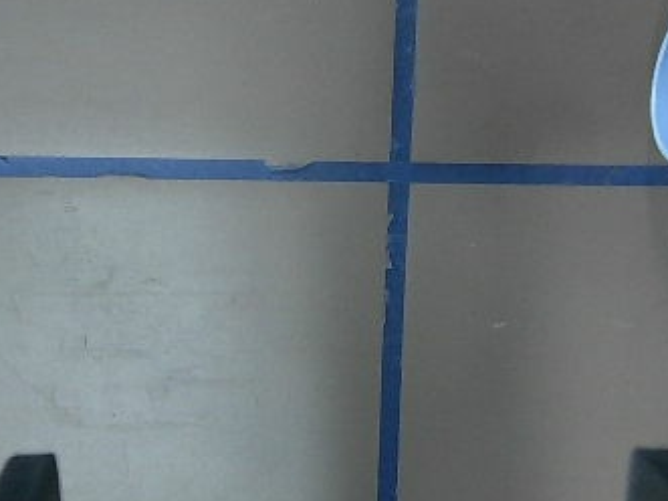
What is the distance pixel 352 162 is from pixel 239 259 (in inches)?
2.80

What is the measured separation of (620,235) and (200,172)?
20.2cm

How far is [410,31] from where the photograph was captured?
0.439 metres

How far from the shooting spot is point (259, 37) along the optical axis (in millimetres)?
437

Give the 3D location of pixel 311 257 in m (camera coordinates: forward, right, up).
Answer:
(0.454, -0.011, -0.003)

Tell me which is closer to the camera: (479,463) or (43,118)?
(43,118)

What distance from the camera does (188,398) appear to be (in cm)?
46.3

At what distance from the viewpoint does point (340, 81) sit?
0.442m

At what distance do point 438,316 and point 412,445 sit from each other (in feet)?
0.218

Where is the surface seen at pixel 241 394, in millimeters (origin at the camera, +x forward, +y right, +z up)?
(463, -46, -71)

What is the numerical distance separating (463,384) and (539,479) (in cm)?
6.3

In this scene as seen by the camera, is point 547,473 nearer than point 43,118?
No

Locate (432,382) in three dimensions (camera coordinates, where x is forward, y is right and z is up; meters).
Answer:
(0.467, 0.048, -0.065)

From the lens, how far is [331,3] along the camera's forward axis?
1.429ft

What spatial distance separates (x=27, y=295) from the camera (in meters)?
0.451

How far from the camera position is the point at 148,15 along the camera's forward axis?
1.420 ft

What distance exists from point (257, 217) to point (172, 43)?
9.0 centimetres

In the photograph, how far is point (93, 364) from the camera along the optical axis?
1.502 feet

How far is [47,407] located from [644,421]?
0.965 feet

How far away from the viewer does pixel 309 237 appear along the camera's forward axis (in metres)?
0.453
